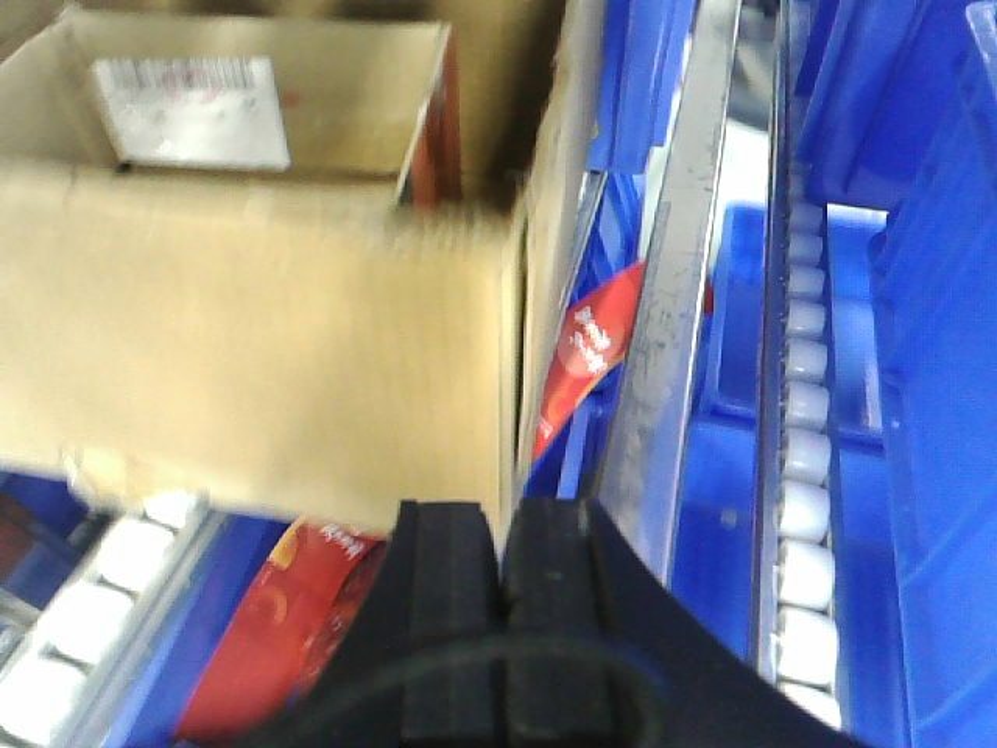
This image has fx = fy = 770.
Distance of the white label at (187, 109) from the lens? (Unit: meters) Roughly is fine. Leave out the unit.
0.41

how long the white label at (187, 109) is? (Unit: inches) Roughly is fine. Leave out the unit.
4

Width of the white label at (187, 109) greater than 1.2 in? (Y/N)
Y.

